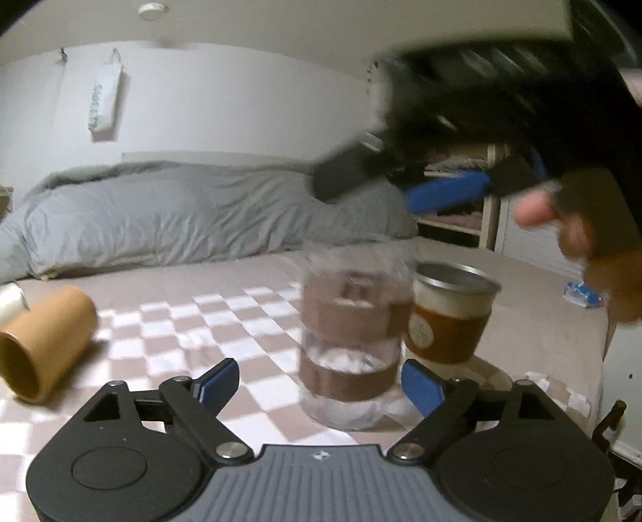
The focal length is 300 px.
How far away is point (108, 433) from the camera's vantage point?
56 mm

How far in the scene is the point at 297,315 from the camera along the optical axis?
387 millimetres

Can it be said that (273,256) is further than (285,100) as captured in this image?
No

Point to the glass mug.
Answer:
[355,341]

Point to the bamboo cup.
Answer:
[42,343]

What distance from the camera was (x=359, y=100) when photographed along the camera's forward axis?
5.092 ft

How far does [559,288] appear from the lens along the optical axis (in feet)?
2.565

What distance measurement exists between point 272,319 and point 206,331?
84 mm

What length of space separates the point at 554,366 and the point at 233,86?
62.12 inches

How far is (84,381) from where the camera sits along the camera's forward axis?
20.3 centimetres

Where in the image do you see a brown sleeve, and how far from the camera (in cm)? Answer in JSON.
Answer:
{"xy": [448, 321], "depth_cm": 21.2}

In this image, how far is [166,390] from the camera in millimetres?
89

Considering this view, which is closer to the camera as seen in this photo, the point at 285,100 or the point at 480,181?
the point at 480,181

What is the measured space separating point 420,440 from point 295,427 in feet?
0.512

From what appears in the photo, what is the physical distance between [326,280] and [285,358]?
0.141m

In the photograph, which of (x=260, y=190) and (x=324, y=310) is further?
(x=260, y=190)

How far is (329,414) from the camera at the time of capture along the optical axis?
0.659 ft

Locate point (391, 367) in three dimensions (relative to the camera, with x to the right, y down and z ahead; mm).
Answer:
(49, 51, 198)

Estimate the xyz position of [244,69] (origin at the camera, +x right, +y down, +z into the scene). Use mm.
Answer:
(-372, -1096, 1135)

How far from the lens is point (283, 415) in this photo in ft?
0.703
